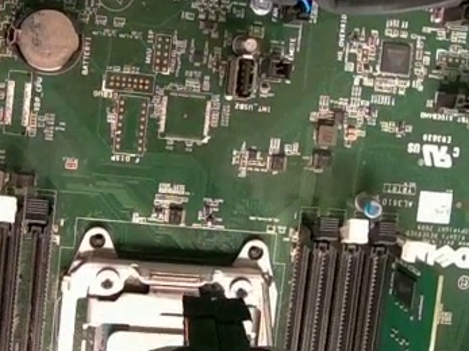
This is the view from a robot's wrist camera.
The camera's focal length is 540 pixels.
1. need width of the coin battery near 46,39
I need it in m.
0.020 metres
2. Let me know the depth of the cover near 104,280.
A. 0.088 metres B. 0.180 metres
B
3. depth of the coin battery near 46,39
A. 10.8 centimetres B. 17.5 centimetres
B
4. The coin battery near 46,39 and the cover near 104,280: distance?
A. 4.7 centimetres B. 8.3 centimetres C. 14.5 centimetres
B
